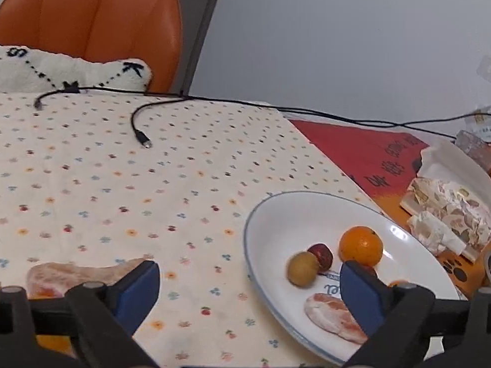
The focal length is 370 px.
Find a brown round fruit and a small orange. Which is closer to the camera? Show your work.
Brown round fruit: at (303, 265), depth ≈ 28.5 cm
Small orange: at (361, 245), depth ≈ 32.0 cm
Comparison: 28.5 < 32.0
Answer: brown round fruit
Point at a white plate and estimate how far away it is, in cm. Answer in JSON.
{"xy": [286, 223], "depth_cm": 33.1}
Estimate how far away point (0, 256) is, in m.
0.215
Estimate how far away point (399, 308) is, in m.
0.088
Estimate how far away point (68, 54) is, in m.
0.781
